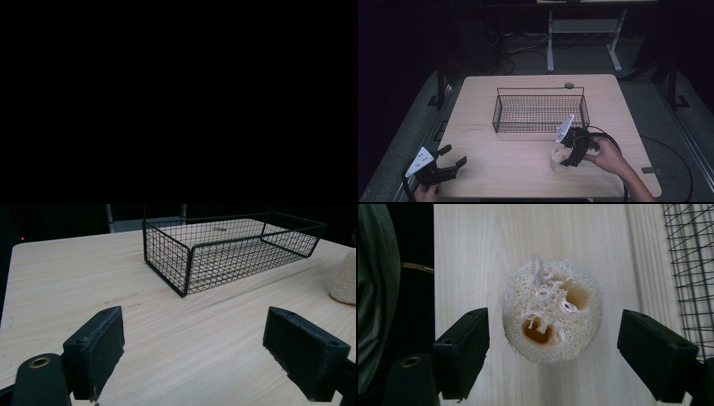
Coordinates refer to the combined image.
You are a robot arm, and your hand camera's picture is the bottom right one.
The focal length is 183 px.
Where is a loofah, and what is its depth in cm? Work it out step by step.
Location: (551, 315)
Opposite edges: (543, 361), (559, 261)
Size in the image = √((559 − 543)² + (361 − 261)²) = 101 px
Physical size ≈ 5.6 cm
Distance from the camera = focal length × physical size ÷ size in the image = 183 × 5.6 ÷ 101 = 10.1 cm
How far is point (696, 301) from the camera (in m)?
0.18
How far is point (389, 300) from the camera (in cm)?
26.5
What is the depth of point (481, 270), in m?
0.19
